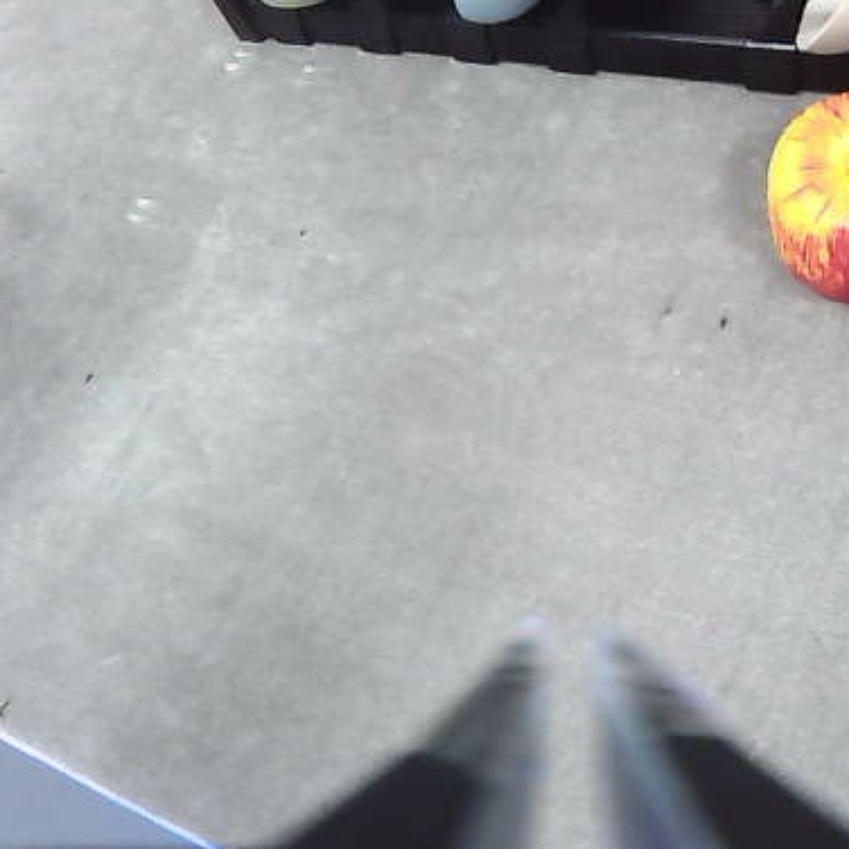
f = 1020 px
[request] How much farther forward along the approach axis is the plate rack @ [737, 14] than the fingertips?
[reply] Roughly 39.8 centimeters.
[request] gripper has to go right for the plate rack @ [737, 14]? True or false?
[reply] True.
